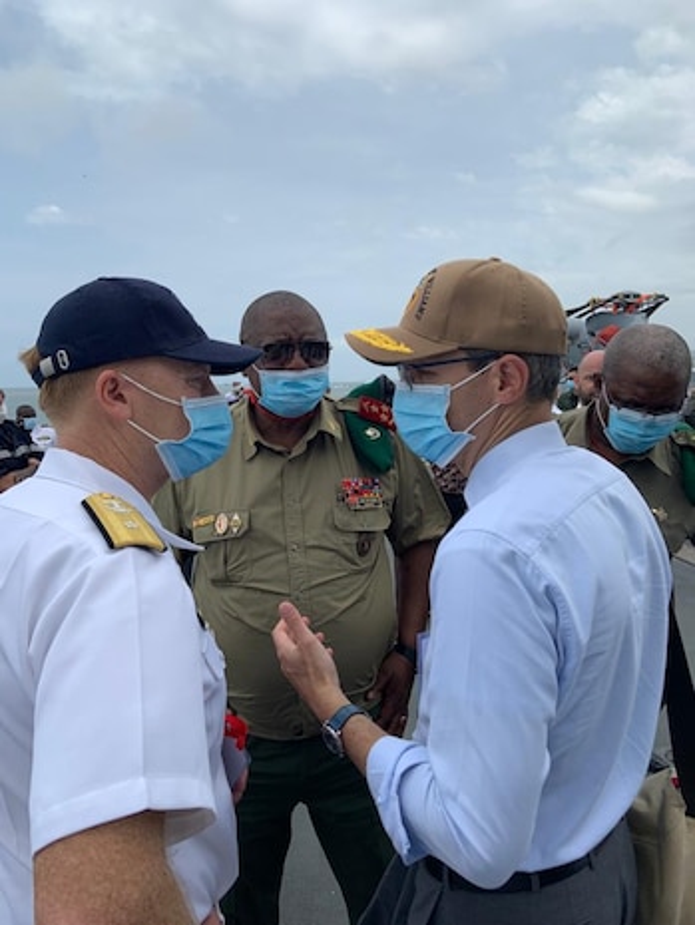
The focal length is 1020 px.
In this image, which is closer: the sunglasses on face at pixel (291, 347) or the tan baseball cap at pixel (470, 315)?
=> tan baseball cap
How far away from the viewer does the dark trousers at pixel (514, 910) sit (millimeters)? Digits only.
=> 1135
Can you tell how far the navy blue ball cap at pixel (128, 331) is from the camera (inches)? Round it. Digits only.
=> 46
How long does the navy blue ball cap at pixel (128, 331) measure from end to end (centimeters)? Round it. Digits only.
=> 25
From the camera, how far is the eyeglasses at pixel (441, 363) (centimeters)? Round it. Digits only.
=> 127
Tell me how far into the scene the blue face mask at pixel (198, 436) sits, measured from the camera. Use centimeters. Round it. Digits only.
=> 130
